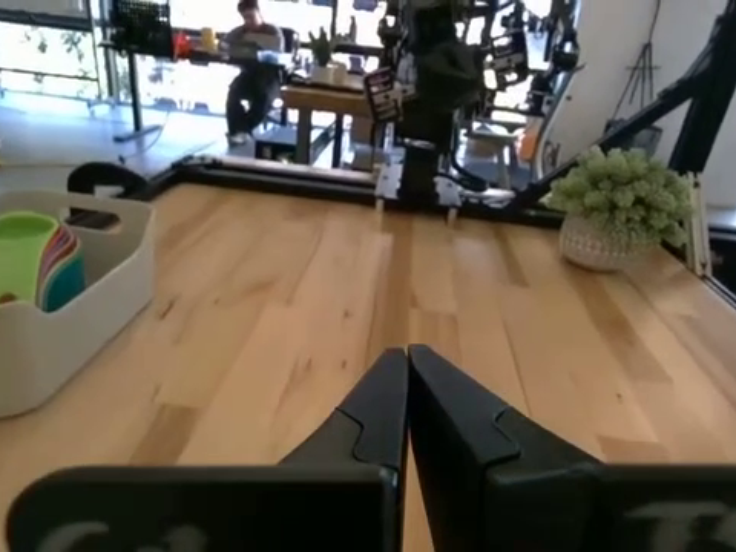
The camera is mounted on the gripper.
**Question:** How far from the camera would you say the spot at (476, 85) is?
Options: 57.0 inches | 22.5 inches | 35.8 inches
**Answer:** 22.5 inches

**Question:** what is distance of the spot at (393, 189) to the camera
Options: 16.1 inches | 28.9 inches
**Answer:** 28.9 inches

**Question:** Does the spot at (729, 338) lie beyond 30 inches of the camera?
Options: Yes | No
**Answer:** No

